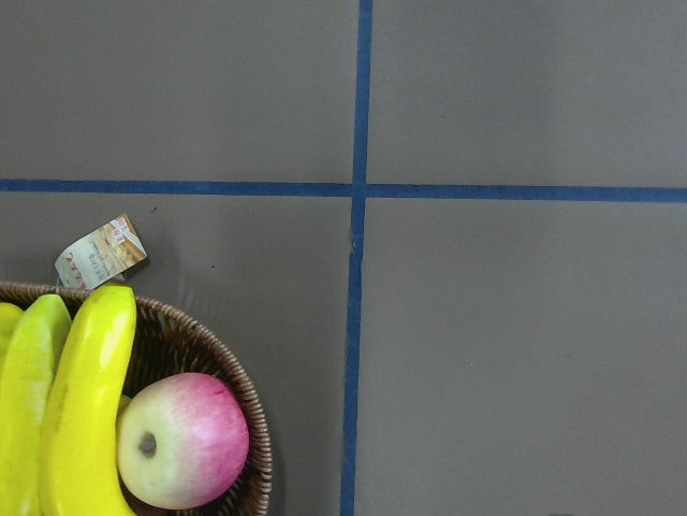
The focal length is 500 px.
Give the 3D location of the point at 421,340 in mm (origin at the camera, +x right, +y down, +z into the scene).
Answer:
(55, 60, 357)

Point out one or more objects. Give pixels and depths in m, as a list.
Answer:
- pink apple (184,439): 0.287 m

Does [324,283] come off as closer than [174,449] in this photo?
No

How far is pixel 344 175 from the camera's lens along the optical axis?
1.204 ft

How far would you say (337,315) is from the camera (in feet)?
1.198

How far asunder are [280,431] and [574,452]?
0.682 ft

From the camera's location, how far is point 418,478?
0.355m

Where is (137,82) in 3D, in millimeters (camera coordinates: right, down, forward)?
(-162, -136, 389)

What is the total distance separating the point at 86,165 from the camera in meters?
0.392

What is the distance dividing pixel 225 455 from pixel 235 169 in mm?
202

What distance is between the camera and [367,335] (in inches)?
14.26

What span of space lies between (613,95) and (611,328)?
0.162 metres

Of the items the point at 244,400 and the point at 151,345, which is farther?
the point at 151,345

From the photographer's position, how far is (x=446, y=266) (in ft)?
1.169

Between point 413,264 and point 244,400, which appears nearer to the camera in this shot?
point 244,400

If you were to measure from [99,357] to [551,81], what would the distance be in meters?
0.347

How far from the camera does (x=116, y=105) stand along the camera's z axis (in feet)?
1.282

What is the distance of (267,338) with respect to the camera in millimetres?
371
